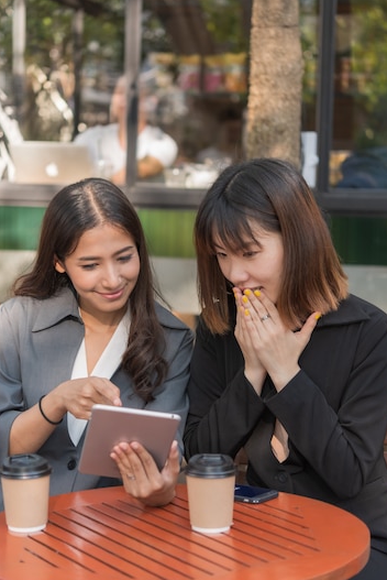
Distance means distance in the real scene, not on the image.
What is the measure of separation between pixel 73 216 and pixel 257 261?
551 millimetres

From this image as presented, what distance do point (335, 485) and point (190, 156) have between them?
5.71 metres

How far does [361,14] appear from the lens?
318 inches

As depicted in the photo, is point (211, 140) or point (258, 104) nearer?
point (258, 104)

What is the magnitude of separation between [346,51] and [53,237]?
570 centimetres

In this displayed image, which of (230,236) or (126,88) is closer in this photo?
(230,236)

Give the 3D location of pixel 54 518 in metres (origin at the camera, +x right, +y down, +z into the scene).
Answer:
(-0.31, 0.51, 2.50)

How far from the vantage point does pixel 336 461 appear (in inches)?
104

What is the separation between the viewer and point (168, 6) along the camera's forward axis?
357 inches

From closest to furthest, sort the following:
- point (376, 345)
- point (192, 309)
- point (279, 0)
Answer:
point (376, 345) < point (279, 0) < point (192, 309)

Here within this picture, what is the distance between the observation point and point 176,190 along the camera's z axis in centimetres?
604

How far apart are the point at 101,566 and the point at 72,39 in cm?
760

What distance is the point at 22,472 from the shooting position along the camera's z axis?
232cm

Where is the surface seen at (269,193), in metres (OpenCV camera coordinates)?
(0.19, -0.24, 2.74)

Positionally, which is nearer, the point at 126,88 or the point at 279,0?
the point at 279,0

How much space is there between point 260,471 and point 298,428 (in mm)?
239

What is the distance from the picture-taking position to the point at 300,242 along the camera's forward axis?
274cm

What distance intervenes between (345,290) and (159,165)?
386cm

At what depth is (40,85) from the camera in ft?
27.5

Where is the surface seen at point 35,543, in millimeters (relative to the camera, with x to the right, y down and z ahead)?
(-324, 519, 2318)

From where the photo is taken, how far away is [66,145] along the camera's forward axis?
665 cm

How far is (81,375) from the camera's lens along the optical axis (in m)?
3.03

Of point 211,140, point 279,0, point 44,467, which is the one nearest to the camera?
point 44,467
